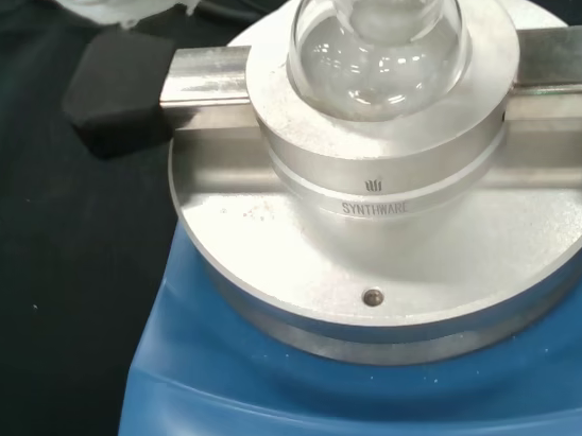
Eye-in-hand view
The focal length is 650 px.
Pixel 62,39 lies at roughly 0.417 m from the camera.
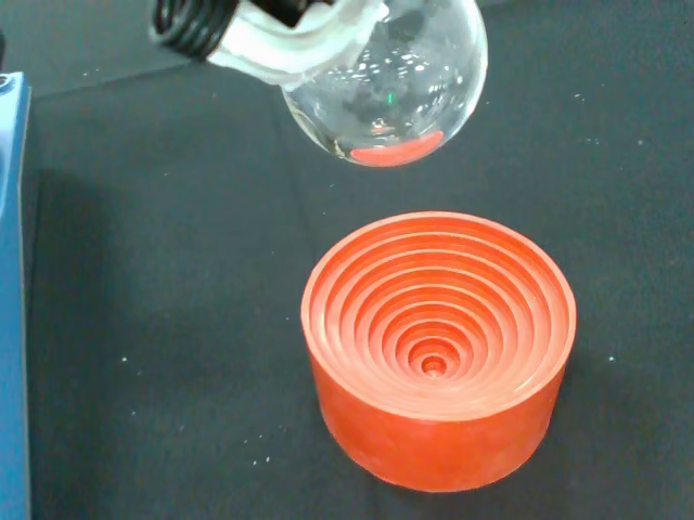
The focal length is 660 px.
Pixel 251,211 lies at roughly 0.353 m from the camera.
